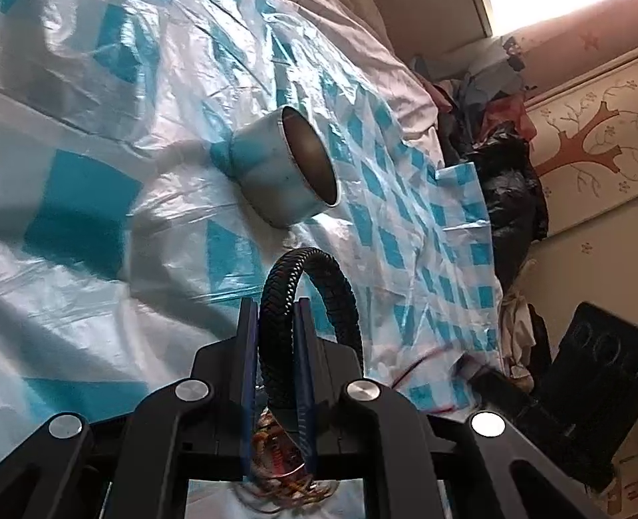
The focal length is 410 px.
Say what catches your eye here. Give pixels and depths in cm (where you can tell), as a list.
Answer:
- black braided bracelet [317, 294]
- round metal tin [283, 168]: 30.3 cm
- blue-and-white checked plastic sheet [6, 108]: 13.3 cm

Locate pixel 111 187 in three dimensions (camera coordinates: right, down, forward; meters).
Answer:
(-0.101, -0.034, 0.181)

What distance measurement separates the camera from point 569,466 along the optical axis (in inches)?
8.45

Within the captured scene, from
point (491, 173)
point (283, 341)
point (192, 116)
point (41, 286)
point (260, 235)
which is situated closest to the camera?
point (283, 341)

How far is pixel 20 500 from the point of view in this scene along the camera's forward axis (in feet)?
0.145

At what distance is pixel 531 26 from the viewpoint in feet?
3.912

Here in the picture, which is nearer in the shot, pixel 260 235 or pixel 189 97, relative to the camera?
pixel 189 97

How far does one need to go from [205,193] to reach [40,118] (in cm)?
12.2

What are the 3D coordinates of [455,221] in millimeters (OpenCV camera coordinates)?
(354, -91, 1019)

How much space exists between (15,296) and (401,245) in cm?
53.5

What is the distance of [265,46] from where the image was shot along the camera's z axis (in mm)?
436

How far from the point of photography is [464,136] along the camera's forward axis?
1303 mm

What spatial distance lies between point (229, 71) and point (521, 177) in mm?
1106

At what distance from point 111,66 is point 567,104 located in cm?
208.8

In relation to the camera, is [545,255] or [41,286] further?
[545,255]

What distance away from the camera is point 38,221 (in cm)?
14.5

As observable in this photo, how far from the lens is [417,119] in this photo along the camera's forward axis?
107.2 cm

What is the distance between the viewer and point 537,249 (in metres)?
1.641
